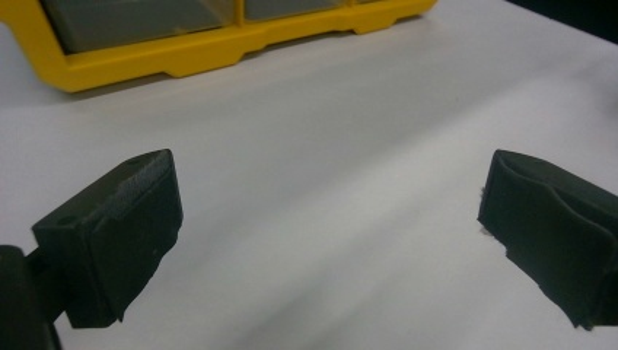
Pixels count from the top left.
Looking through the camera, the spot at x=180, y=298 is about 5.4 inches away.
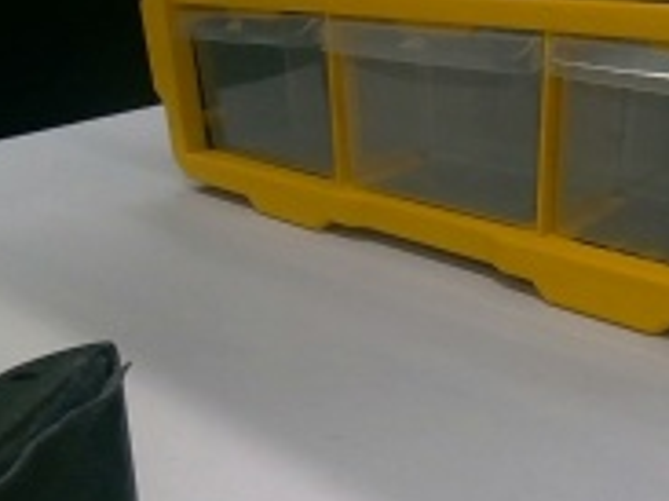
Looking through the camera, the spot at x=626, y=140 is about 11.5 inches away.
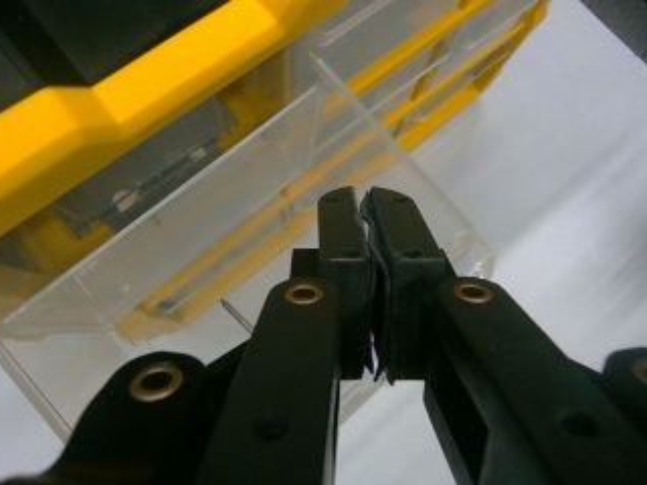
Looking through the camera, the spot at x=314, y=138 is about 7.0 inches away.
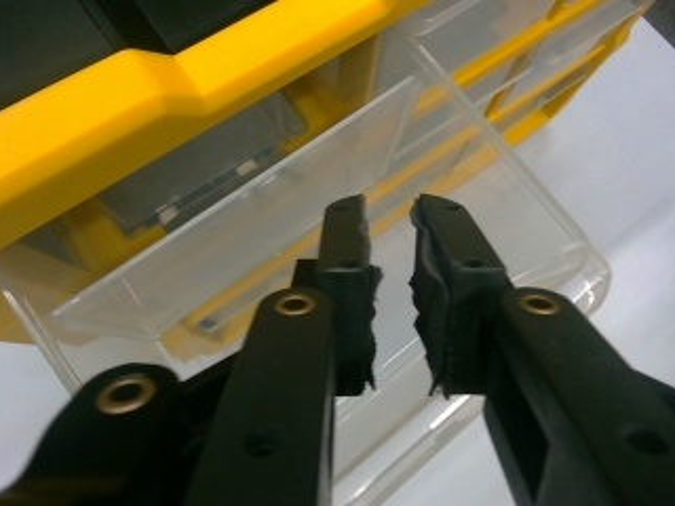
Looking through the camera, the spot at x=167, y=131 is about 4.2 inches away.
